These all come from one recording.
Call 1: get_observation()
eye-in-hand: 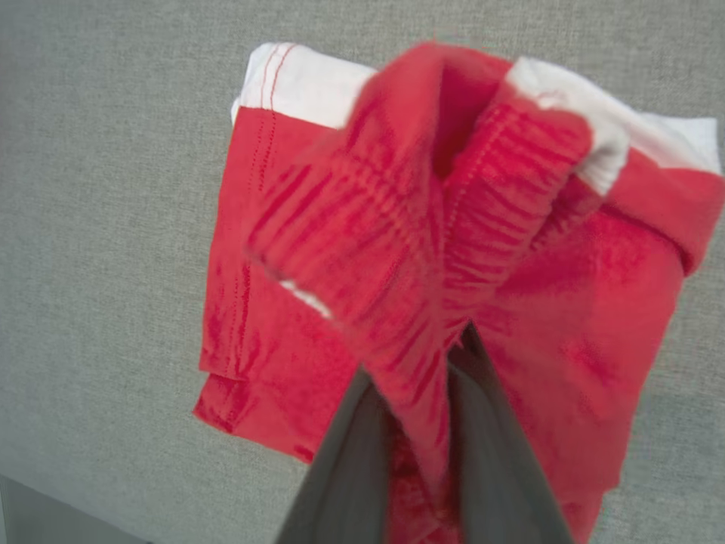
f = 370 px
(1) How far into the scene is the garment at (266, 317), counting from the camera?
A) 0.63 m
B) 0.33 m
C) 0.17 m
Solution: C) 0.17 m
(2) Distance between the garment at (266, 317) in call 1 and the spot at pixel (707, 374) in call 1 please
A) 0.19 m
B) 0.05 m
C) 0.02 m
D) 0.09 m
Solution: A) 0.19 m
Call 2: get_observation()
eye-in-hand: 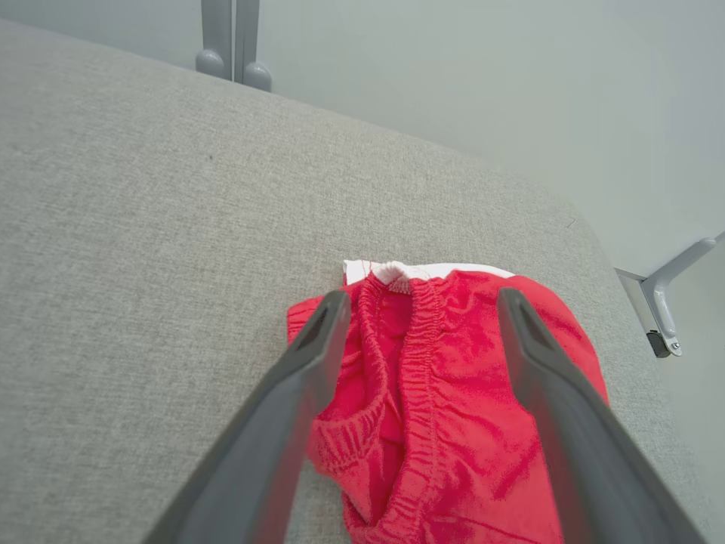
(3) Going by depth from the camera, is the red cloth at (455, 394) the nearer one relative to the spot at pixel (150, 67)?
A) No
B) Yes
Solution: B) Yes
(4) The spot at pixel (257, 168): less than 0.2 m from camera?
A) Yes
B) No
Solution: B) No
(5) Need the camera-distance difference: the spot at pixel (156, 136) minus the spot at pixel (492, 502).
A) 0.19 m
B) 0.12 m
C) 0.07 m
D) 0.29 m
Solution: B) 0.12 m
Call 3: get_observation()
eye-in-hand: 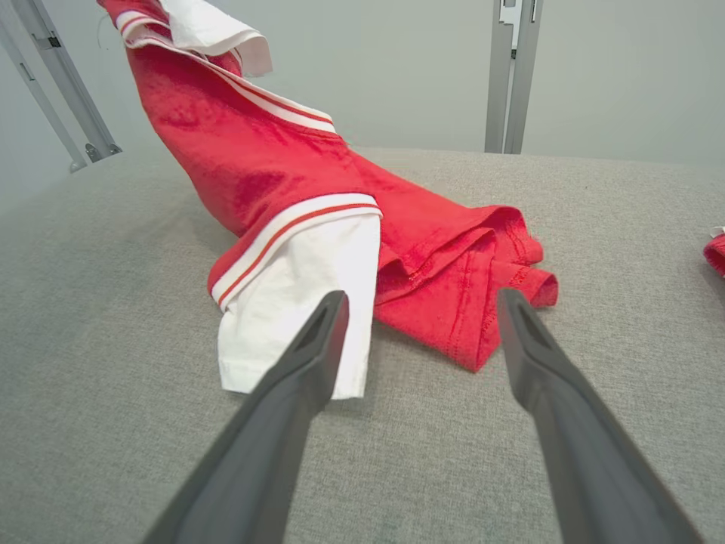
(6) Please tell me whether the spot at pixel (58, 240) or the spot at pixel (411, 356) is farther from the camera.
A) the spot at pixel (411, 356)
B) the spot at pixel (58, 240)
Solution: B) the spot at pixel (58, 240)
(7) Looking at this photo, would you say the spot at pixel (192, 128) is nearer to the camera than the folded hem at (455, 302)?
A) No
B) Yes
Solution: A) No
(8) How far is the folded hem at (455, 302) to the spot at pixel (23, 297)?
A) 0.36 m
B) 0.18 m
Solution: A) 0.36 m
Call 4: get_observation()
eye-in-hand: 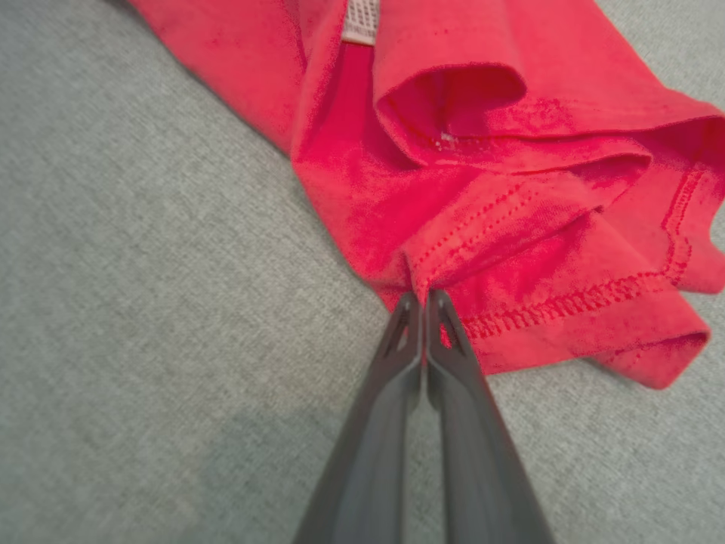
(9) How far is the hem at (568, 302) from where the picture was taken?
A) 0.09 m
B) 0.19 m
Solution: A) 0.09 m
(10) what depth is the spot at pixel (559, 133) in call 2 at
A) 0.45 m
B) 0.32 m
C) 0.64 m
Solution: C) 0.64 m
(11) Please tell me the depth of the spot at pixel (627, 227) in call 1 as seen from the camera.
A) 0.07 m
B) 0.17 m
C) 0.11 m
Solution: C) 0.11 m
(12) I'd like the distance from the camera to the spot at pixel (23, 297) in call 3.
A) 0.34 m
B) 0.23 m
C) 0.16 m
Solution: A) 0.34 m
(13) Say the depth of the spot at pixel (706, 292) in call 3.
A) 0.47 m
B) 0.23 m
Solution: B) 0.23 m
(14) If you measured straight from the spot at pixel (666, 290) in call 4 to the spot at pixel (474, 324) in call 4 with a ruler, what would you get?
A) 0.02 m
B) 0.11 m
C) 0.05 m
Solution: C) 0.05 m
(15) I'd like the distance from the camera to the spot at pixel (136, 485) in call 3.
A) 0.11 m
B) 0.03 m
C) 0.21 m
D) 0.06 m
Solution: C) 0.21 m
